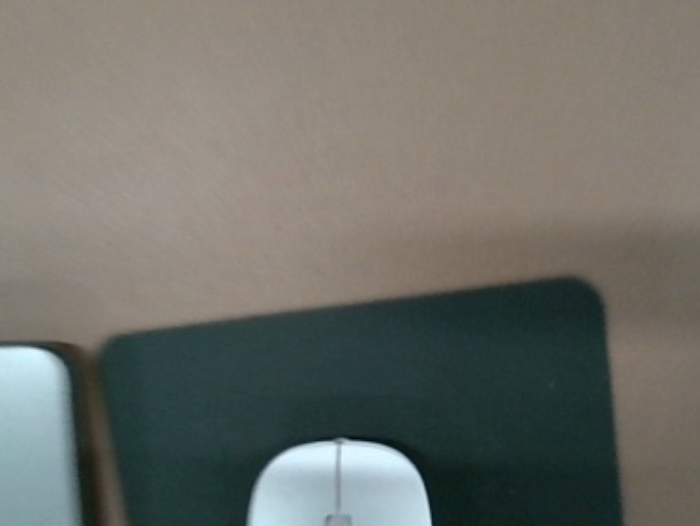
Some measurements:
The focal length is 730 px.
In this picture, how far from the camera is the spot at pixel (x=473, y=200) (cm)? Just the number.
22.3

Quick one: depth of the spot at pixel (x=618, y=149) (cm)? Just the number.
21.8

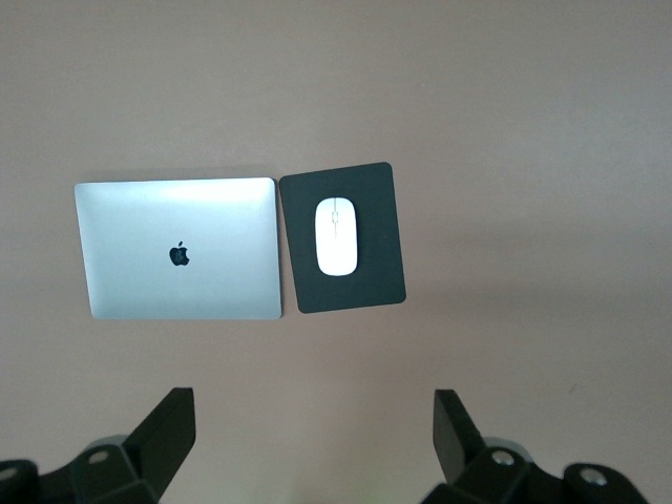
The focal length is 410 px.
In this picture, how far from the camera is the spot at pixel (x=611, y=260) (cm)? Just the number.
58.5

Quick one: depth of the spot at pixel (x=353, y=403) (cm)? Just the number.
64.6

